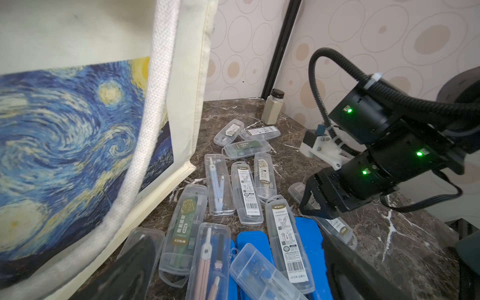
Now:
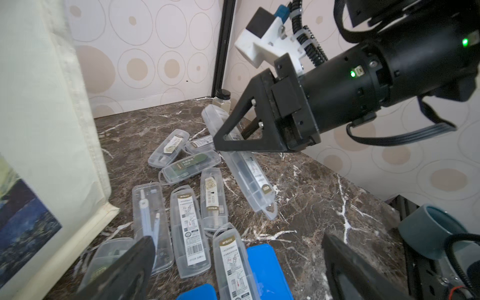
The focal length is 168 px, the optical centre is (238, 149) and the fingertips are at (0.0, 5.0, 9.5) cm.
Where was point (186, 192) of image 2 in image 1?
[243, 166]
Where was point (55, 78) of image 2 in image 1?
[196, 61]
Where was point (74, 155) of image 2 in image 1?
[187, 116]
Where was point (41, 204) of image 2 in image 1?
[170, 141]
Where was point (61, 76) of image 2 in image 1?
[199, 61]
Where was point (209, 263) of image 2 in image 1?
[262, 219]
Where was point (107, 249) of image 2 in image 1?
[190, 190]
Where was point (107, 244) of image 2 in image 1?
[189, 187]
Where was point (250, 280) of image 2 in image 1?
[297, 237]
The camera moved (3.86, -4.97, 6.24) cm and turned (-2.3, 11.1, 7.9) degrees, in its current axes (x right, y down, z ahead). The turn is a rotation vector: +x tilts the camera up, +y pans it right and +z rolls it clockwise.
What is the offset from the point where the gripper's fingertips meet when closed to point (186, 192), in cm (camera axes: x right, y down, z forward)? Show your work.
Match in image 1: (243, 166)
Lens distortion: small
Without the rotation = (243, 166) rotated by (2.3, -11.1, -7.9) degrees = (212, 161)
Parallax in y = 161 − 192 = -31 px
Pixels from centre = 161 − 149 = 12 px
Depth = (focal length × move down − pixels from centre × move ahead) ÷ parallax = (168 × (-4.97) − 12 × 6.24) ÷ (-31) = (-834.96 − 74.88) ÷ (-31) = -909.84 ÷ (-31) = 29.3 cm
Right of the camera ≈ -9.1 cm
Down from the camera ≈ 7.0 cm
Offset = (right, down, depth) − fingertips = (-9.1, 7.0, 29.3) − (0.0, 5.0, 9.5) = (-9.1, 2.0, 19.8) cm
Would closing now pinch that exact spot? no
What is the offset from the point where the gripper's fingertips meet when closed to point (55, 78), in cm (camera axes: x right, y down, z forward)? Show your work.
Match in image 1: (196, 61)
Lens distortion: small
Without the rotation = (196, 61) rotated by (2.3, -11.1, -7.9) degrees = (144, 54)
Parallax in x = 144 − 55 = 89 px
Pixels from centre = 144 − 238 = -94 px
Depth = (focal length × move right − pixels from centre × move ahead) ÷ parallax = (168 × 3.86 − (-94) × 6.24) ÷ 89 = (648.48 − (-586.56)) ÷ 89 = 1235.04 ÷ 89 = 13.9 cm
Right of the camera ≈ -15.2 cm
Down from the camera ≈ -5.5 cm
Offset = (right, down, depth) − fingertips = (-15.2, -5.5, 13.9) − (0.0, 5.0, 9.5) = (-15.2, -10.5, 4.4) cm
Would closing now pinch that exact spot? no
